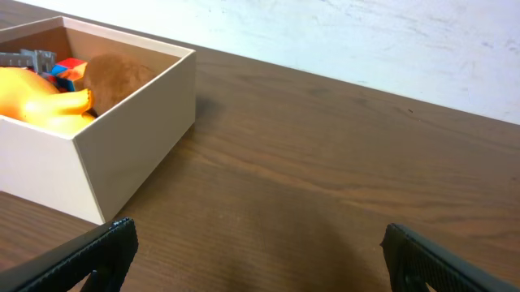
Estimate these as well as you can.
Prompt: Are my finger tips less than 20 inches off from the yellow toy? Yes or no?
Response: yes

